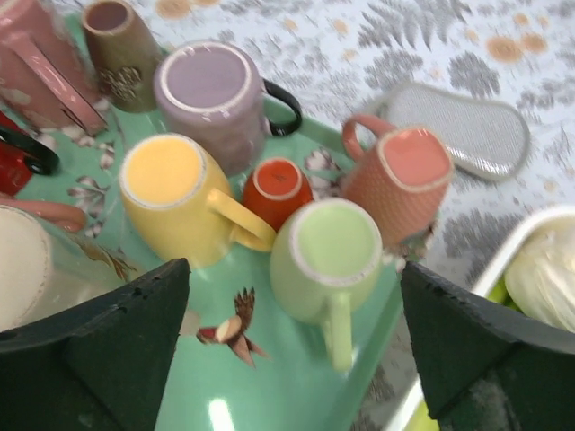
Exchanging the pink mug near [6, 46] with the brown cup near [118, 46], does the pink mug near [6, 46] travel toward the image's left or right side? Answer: right
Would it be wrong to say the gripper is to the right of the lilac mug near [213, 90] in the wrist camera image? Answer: no
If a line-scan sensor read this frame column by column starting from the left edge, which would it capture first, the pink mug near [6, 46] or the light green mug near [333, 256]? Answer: the pink mug
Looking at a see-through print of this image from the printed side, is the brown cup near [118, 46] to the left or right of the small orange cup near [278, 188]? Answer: left
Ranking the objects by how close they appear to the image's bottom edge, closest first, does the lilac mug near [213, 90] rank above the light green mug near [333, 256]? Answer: no
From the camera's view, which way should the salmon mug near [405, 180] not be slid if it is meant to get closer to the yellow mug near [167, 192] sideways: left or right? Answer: right
